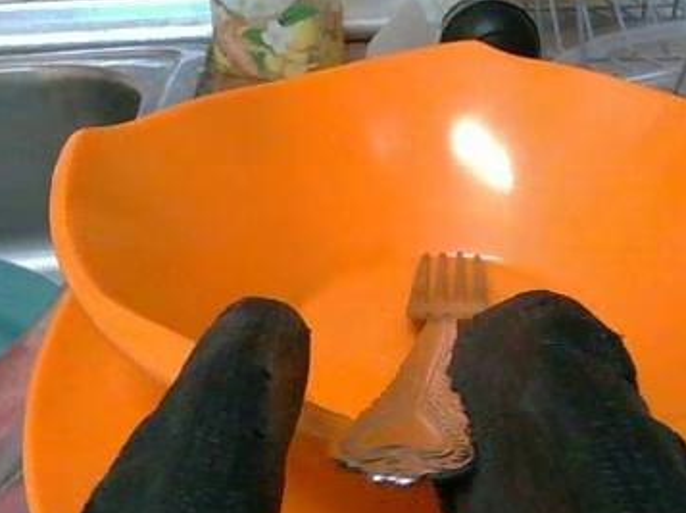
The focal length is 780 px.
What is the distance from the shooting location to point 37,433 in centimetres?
18.9

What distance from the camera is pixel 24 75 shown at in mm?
500

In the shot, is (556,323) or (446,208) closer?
(556,323)

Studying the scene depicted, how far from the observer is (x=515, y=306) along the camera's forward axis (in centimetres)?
9.4

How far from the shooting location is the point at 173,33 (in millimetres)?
545

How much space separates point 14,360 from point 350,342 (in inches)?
4.03

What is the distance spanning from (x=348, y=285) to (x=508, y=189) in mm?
63

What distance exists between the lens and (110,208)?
0.200 m

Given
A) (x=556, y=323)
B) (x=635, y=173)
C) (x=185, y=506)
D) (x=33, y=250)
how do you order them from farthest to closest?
(x=33, y=250)
(x=635, y=173)
(x=556, y=323)
(x=185, y=506)

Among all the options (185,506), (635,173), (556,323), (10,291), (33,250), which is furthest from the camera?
(33,250)

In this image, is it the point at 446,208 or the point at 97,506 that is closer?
the point at 97,506

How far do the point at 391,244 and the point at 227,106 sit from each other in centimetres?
7.0

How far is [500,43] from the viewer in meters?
0.352

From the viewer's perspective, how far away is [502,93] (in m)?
0.266

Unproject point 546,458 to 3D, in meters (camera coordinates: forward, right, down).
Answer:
(0.070, 0.018, 0.018)

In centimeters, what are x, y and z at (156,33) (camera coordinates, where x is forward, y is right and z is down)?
(54.4, -13.3, -15.8)

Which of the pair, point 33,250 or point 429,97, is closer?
point 429,97

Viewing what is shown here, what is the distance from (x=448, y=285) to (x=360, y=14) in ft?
1.173

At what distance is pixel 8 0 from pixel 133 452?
0.592 m

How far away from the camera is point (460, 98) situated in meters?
0.268

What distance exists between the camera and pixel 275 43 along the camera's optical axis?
18.28 inches

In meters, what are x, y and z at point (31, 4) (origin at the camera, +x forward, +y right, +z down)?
(0.567, -0.233, -0.188)
